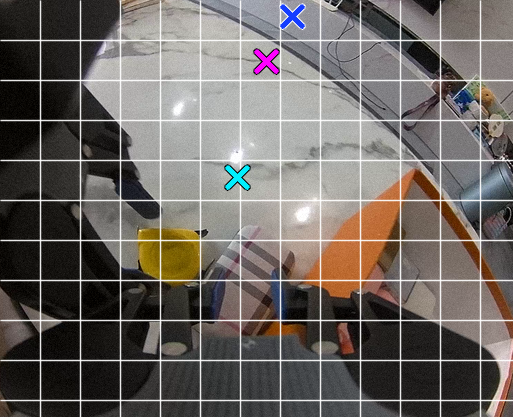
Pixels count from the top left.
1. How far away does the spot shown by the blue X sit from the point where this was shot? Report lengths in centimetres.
133.7 cm, roughly.
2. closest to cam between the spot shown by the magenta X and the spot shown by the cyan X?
The spot shown by the cyan X, I think.
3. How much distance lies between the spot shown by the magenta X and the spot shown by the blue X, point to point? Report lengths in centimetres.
roughly 137.0 cm
